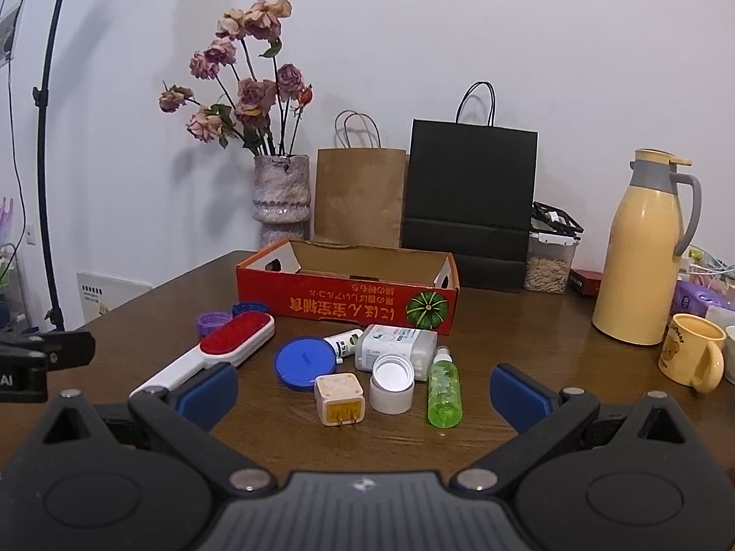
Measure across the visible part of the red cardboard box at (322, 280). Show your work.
Actual span ≈ 32.2 cm
Endpoints: (236, 272), (457, 294)
Span in the image = sqrt((457 - 236)^2 + (294 - 272)^2) = 222 px
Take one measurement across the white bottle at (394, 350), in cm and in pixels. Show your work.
Actual span ≈ 8.6 cm
Endpoints: (356, 343), (433, 357)
Span in the image = sqrt((433 - 356)^2 + (357 - 343)^2) = 78 px
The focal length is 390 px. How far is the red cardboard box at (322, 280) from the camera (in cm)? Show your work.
Depth = focal length * actual span / span in the image = 390 * 32.2 / 222 = 56.6 cm
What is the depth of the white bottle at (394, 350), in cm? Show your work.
Depth = focal length * actual span / span in the image = 390 * 8.6 / 78 = 43.0 cm
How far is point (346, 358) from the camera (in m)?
0.462
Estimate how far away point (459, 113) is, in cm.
77.6
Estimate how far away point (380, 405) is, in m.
0.359
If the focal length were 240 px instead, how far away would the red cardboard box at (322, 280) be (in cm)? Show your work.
Depth = focal length * actual span / span in the image = 240 * 32.2 / 222 = 34.8 cm
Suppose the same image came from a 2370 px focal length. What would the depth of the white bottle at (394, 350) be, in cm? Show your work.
Depth = focal length * actual span / span in the image = 2370 * 8.6 / 78 = 261.3 cm
